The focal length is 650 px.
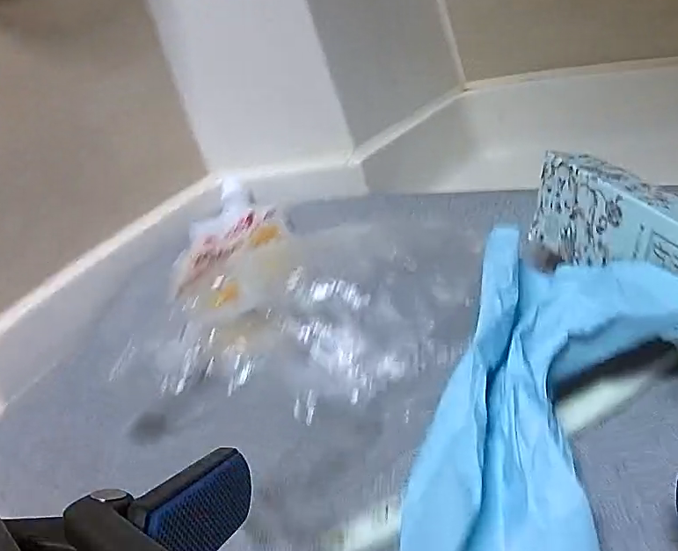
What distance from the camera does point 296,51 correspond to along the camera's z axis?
398 mm

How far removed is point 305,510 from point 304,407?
2.28 inches

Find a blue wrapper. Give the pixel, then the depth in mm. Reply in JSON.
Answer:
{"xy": [515, 409], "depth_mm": 171}

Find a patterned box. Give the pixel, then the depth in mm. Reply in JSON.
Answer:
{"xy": [637, 235], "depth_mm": 201}

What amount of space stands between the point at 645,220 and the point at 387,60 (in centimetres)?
27.4

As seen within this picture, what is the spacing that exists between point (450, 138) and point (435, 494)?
13.83 inches

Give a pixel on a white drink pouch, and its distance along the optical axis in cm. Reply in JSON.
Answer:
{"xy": [227, 249], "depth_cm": 38.7}

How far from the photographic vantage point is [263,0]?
15.44 inches

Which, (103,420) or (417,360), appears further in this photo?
(103,420)

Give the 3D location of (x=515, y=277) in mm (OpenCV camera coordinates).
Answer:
(57, 0, 206)

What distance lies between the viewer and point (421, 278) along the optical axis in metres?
0.305

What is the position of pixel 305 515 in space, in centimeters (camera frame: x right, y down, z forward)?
(-1.3, 7.8, 20.7)

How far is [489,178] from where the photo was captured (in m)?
0.460

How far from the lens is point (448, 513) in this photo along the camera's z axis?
153 millimetres

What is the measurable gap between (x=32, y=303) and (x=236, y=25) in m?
0.221

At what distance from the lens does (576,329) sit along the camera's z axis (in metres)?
0.176

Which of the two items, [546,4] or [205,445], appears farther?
[546,4]

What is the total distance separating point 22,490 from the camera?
0.279m

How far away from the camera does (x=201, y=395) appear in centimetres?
30.1

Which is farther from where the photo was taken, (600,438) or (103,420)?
(103,420)
